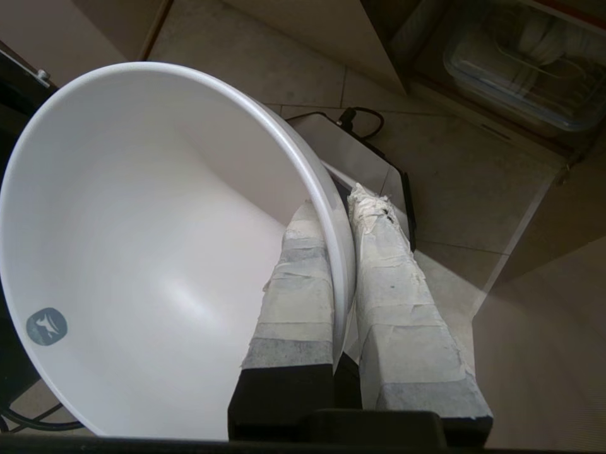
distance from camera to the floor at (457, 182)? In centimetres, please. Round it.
Around 103cm

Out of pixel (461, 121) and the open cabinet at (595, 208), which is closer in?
The open cabinet at (595, 208)

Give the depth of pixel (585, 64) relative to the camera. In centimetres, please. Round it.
Around 68cm

